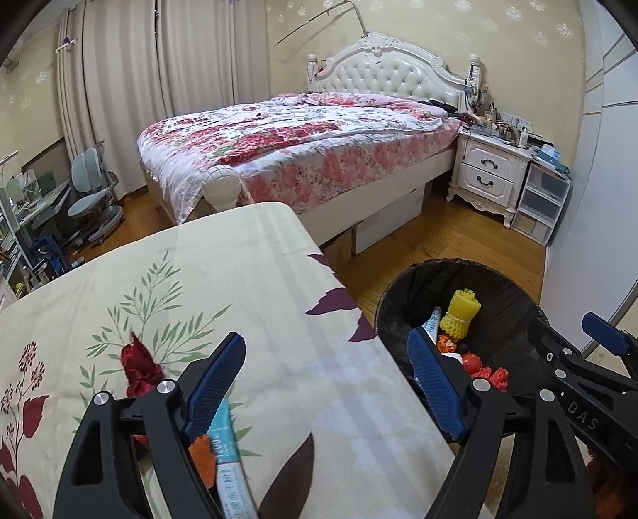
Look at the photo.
Operator: Tell me if the spot at (317, 73) is farther away than the spot at (188, 326). Answer yes or no.
Robot: yes
Operator: Tell me the distance from the camera to the spot at (367, 211). Use m.
Robot: The depth of the spot at (367, 211) is 1.062m.
Operator: Does the spot at (412, 201) appear deeper in the image than the spot at (236, 303)? Answer yes or no.
Robot: yes
Operator: Camera-to-spot at (343, 166) range, in m?
Robot: The camera's distance to the spot at (343, 166) comes out to 0.820m.
